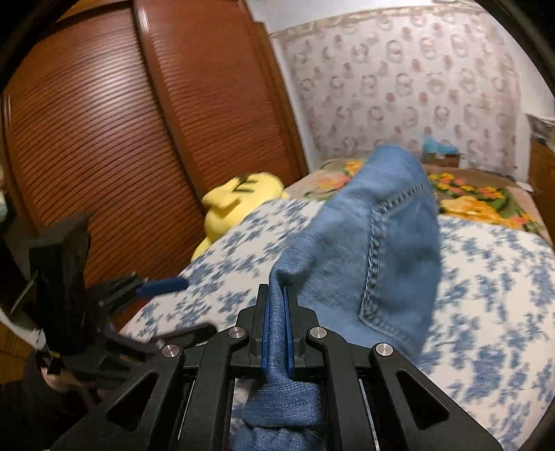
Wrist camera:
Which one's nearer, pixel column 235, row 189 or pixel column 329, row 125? Pixel column 235, row 189
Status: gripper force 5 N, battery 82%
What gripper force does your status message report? 5 N
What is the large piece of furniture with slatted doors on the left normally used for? It is normally used for storing clothes.
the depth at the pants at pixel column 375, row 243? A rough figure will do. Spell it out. Fourteen centimetres
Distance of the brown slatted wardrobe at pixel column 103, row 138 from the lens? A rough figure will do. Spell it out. Fifty-two centimetres
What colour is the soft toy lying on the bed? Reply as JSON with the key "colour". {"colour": "yellow"}
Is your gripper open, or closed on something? Closed on denim fabric
